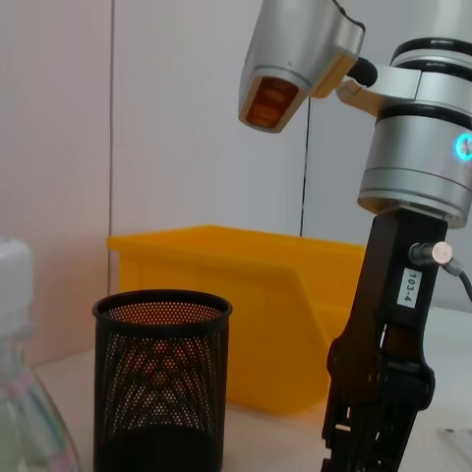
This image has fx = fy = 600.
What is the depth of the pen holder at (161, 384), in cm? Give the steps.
Real span ≈ 7.6 cm
Edges: (94, 381), (226, 381)
Apparent span = 226 − 94 = 132 px
Distance from the camera = focal length × real span ÷ apparent span = 600 × 7.6 ÷ 132 = 34.5 cm
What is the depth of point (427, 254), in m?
0.285
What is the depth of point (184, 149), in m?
0.668
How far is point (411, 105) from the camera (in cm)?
29.4
